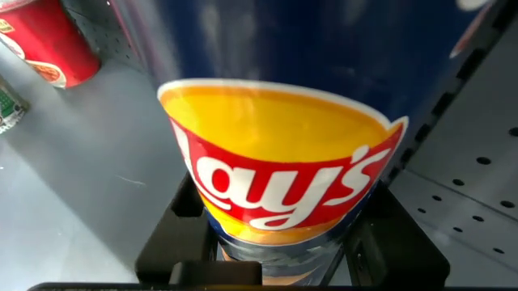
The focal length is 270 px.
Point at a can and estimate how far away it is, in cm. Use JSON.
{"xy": [40, 35], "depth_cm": 27.4}
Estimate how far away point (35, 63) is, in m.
0.293
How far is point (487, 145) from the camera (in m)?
0.131
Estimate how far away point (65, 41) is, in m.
0.294
